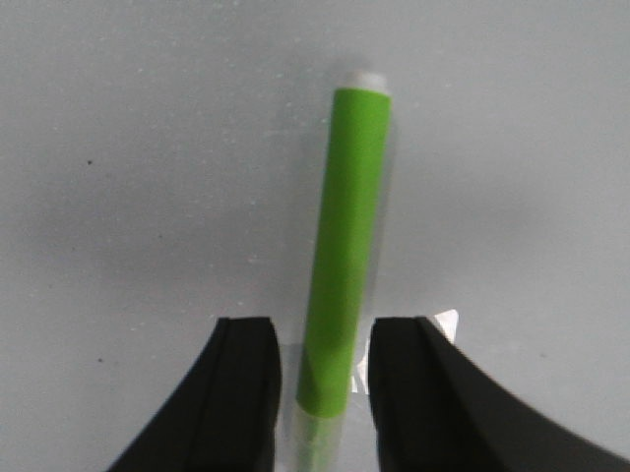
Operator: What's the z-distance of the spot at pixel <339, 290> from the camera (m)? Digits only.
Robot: 0.134
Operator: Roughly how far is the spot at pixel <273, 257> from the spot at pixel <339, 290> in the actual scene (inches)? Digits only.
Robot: 0.9
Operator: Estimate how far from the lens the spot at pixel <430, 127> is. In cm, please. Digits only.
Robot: 13.8
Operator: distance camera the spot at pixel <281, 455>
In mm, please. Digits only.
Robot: 155
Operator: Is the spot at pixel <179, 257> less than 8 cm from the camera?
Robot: No.
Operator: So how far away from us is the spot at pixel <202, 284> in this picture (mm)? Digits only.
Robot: 147
